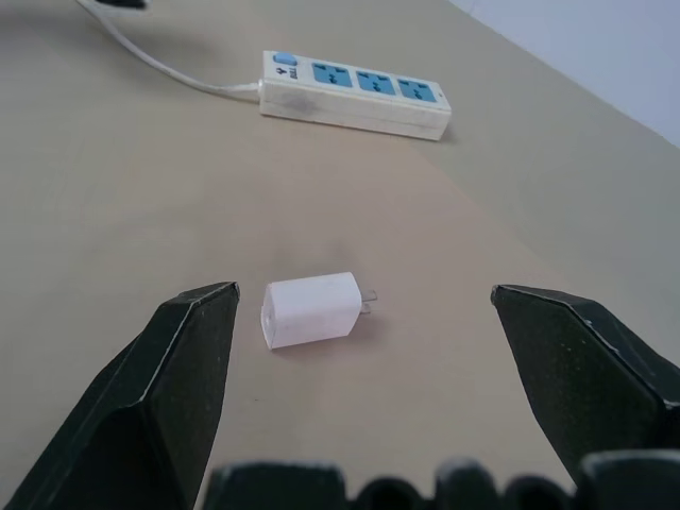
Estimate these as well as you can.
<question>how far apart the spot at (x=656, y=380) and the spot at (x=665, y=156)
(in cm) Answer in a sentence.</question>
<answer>The real-world distance between the spot at (x=656, y=380) and the spot at (x=665, y=156) is approximately 64.2 centimetres.</answer>
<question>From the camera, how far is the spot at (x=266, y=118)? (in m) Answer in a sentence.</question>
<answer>The spot at (x=266, y=118) has a depth from the camera of 0.364 metres.</answer>
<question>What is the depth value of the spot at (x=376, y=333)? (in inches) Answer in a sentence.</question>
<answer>The camera sees the spot at (x=376, y=333) at a depth of 9.5 inches.</answer>
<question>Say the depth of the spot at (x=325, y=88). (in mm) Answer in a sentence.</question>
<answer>The camera is separated from the spot at (x=325, y=88) by 348 millimetres.</answer>
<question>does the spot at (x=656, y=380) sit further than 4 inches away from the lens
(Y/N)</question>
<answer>N</answer>
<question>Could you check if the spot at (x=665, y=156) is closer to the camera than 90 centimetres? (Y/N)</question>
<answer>Y</answer>
